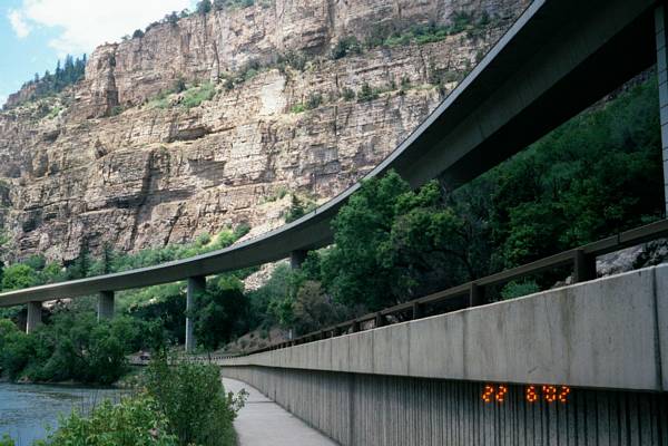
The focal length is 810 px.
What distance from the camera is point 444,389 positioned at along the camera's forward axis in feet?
36.0

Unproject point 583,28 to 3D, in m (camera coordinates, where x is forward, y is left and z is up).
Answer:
(23.77, -7.30, 5.68)

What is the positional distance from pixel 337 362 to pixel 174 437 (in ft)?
30.2

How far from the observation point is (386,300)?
3900 centimetres

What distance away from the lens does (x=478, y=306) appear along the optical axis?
9352 millimetres

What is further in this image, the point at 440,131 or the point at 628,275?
the point at 440,131

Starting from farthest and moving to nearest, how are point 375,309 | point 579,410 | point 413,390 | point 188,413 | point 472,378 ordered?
1. point 375,309
2. point 188,413
3. point 413,390
4. point 472,378
5. point 579,410

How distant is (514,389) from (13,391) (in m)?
63.1

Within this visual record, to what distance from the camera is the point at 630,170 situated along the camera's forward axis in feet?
85.9

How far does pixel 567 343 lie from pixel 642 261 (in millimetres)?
8121

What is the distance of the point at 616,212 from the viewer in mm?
24844

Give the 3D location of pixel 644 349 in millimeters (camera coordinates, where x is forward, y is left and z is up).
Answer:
(5820, -2219, -904)

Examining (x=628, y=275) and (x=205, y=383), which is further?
(x=205, y=383)

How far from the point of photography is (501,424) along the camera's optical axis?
8.85 meters

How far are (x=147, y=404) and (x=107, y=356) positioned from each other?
6765 cm

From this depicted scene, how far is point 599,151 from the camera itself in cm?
3534

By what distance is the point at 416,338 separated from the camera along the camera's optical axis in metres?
11.4

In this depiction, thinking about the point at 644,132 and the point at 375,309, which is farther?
the point at 375,309

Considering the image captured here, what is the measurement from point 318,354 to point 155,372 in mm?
4837

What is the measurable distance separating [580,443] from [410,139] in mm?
33566

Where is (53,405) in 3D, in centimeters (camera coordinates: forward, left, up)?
(4722, 1626, -1057)

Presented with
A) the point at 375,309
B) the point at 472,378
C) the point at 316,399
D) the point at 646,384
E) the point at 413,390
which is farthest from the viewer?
the point at 375,309

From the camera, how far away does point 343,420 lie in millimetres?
18578
